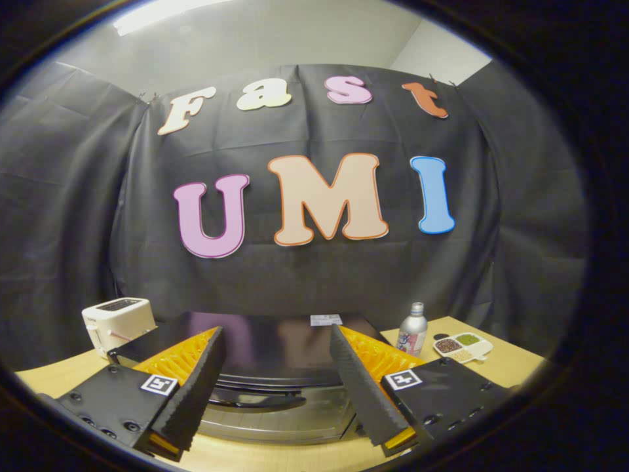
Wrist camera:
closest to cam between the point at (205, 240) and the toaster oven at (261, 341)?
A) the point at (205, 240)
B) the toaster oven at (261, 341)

B

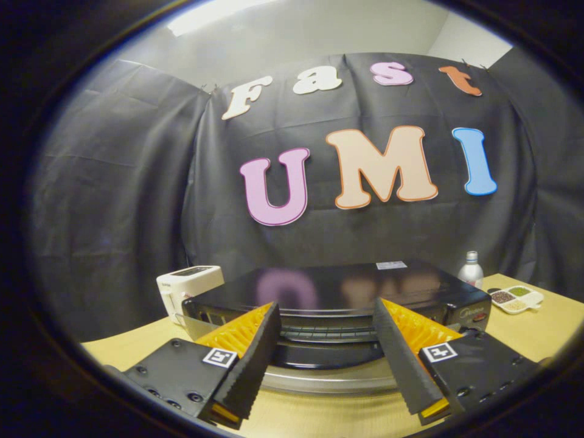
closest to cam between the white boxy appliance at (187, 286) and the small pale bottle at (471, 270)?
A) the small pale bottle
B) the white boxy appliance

A

